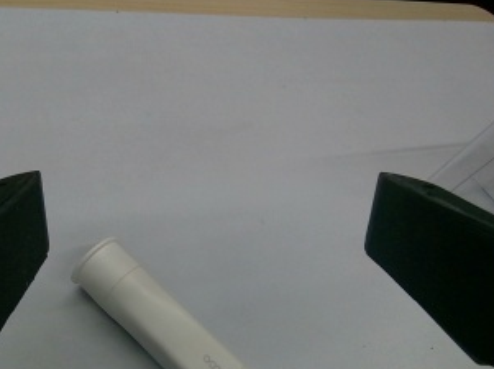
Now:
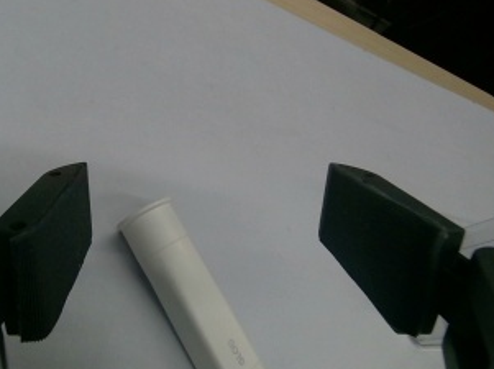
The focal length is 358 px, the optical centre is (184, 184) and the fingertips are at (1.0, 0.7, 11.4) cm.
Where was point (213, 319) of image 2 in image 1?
[183, 340]
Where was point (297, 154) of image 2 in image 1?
[258, 146]
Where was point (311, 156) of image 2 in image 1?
[273, 142]
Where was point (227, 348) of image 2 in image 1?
[203, 364]
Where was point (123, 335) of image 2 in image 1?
out of view
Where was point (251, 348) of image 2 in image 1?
[234, 358]
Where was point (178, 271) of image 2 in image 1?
[135, 304]
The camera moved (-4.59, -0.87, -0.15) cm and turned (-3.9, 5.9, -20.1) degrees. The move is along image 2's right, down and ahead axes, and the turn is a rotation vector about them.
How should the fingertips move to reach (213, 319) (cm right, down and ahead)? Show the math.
Same point in image 1: (183, 340)
Lens distortion: small
Without the rotation = (183, 340) rotated by (3.9, -5.9, 20.1) degrees = (98, 298)
Shift in x = 98 - 213 = -115 px
Pixels from centre = 98 - 184 = -86 px
Depth = (focal length * move right - pixels from centre * move ahead) / shift = (358 * (-4.59) - (-86) * (-0.15)) / (-115) = (-1643.22 - 12.9) / (-115) = -1656.12 / (-115) = 14.4 cm
Right of the camera = (x - centre x) * depth / focal length = (213 - 184) * 14.4 / 358 = 1.2 cm
Down from the camera = (y - centre y) * depth / focal length = (319 - 184) * 14.4 / 358 = 5.4 cm
Offset = (right, down, depth) - fingertips = (1.2, 5.4, 14.4) - (1.0, 0.7, 11.4) = (0.2, 4.7, 3.0) cm
Between the fingers? no
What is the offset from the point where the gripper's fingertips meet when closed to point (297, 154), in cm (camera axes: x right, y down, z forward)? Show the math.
Same point in image 1: (258, 146)
Lens distortion: small
Without the rotation = (258, 146) rotated by (3.9, -5.9, 20.1) degrees = (234, 144)
Shift in x = 234 - 297 = -63 px
Pixels from centre = 234 - 184 = 50 px
Depth = (focal length * move right - pixels from centre * move ahead) / shift = (358 * (-4.59) - 50 * (-0.15)) / (-63) = (-1643.22 - (-7.5)) / (-63) = -1635.72 / (-63) = 26.0 cm
Right of the camera = (x - centre x) * depth / focal length = (297 - 184) * 26.0 / 358 = 8.2 cm
Down from the camera = (y - centre y) * depth / focal length = (154 - 184) * 26.0 / 358 = -2.2 cm
Offset = (right, down, depth) - fingertips = (8.2, -2.2, 26.0) - (1.0, 0.7, 11.4) = (7.2, -2.9, 14.6) cm
Between the fingers? no
